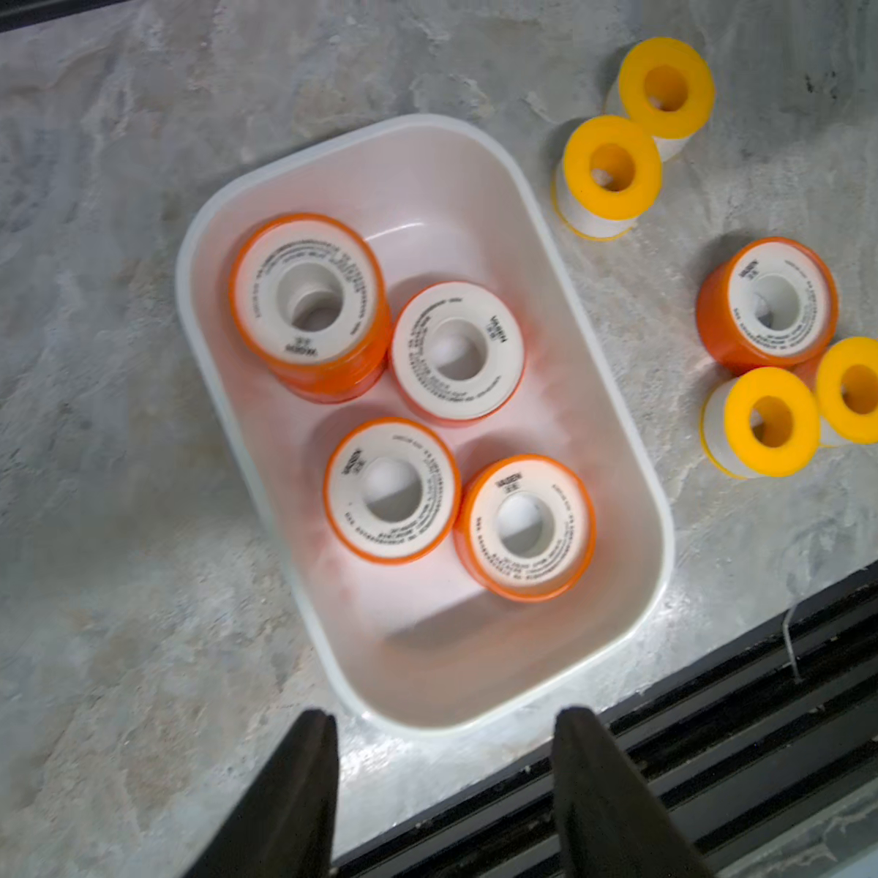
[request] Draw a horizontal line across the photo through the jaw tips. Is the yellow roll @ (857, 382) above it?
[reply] Yes.
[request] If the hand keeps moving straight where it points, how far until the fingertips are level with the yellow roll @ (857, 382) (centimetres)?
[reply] 20.8 centimeters.
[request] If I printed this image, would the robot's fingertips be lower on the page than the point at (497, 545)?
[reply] Yes.
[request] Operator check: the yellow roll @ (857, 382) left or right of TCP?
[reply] Right.
